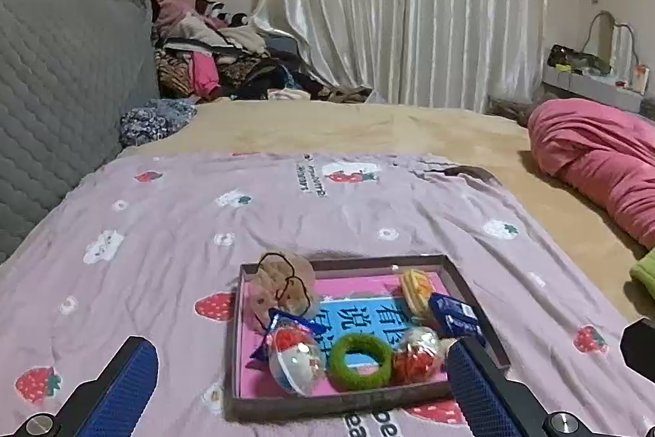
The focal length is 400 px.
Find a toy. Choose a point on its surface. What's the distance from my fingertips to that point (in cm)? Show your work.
Where the fingertips would meet: at (305, 335), depth ≈ 13.1 cm
Toy: at (281, 287), depth ≈ 49.1 cm
Forward = object depth - fingertip depth = 49.1 - 13.1 = 36.0 cm
Right of the fingertips ≈ -3.1 cm
Down from the fingertips ≈ 3.4 cm
Straight-line distance = sqrt(forward^2 + right^2 + down^2) = sqrt(36.0^2 + (-3.1)^2 + 3.4^2) = 36.3 cm
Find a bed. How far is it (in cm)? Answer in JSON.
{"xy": [160, 242], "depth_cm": 62.6}
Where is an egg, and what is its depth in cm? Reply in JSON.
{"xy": [297, 363], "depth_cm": 35.9}
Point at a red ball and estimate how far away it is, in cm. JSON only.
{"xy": [416, 355], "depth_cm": 38.1}
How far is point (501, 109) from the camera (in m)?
1.699
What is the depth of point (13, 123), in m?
0.652
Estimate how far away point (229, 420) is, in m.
0.362
